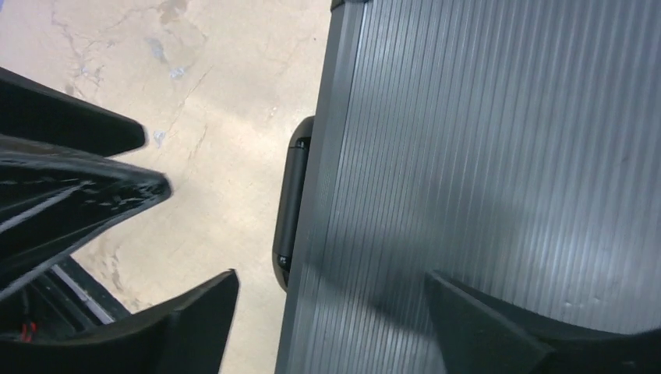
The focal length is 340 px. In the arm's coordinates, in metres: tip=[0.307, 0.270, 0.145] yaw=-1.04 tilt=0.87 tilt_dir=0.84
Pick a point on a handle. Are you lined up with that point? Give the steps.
Handle: at (299, 143)
Spot straight below the gripper: (351, 265)
Error right in the picture ≈ -0.064 m
Error up in the picture ≈ 0.084 m
Picture right, in the arm's axes = (cos(yaw), sin(yaw)) = (cos(-1.04), sin(-1.04)) = (0.506, -0.862)
Picture up, in the arm's axes = (-sin(yaw), cos(yaw)) = (0.862, 0.506)
Move = error right × picture right + error up × picture up = -0.064 × (0.506, -0.862) + 0.084 × (0.862, 0.506) = (0.040, 0.098) m
Target = tip + move = (0.307, 0.270) + (0.040, 0.098) = (0.347, 0.368) m
Length of the move = √(0.040² + 0.098²) = 0.106 m
Lined up (within 0.02 m)? 0.106 ≥ 0.02, so no
